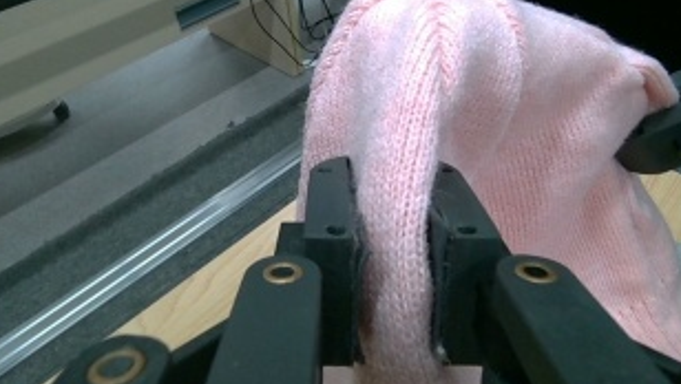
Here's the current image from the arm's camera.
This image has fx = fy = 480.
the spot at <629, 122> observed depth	6.2 inches.
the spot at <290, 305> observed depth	2.5 inches.
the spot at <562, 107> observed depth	5.5 inches.
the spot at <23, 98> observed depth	44.5 inches.
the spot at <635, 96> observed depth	6.0 inches.
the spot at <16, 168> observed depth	58.2 inches.
